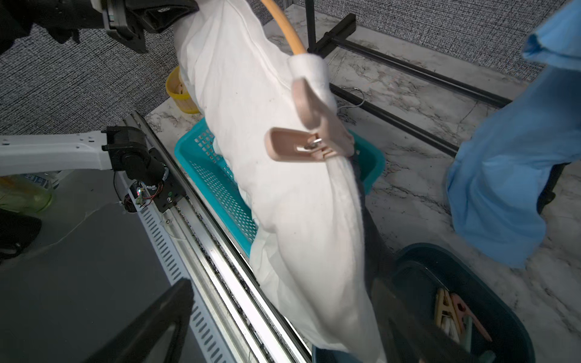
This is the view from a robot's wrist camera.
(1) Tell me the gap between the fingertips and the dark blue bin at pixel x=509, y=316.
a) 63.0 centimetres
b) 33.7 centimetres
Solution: b
